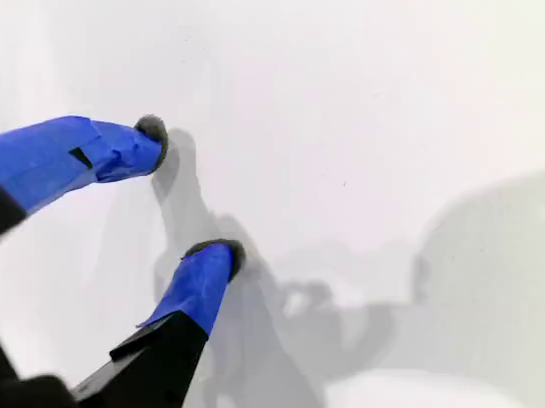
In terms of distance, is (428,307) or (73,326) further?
(73,326)

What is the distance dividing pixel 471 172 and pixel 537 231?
0.056 ft

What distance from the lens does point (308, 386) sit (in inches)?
4.73

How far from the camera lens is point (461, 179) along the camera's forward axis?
3.69 inches

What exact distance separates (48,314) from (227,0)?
11.9 centimetres

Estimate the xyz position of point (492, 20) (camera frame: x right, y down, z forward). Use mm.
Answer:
(41, -34, 85)

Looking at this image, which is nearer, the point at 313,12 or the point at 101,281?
the point at 313,12

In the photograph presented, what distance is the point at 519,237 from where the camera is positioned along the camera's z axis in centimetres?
9.3

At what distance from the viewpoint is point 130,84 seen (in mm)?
118

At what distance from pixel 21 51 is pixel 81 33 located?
2.5 cm

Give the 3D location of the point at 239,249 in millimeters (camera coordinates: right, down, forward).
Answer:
(-9, 12, 117)

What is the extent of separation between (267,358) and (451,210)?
6.3 centimetres

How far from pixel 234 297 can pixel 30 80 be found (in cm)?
8.8

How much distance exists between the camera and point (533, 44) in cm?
8.4

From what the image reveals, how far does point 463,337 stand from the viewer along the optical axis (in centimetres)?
10.2

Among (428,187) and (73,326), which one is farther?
(73,326)

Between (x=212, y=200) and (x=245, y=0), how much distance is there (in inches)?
1.92

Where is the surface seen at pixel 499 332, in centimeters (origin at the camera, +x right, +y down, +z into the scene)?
(4.9, 2.8, 9.9)

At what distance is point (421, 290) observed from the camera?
103mm

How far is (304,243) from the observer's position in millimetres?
110

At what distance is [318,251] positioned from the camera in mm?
109
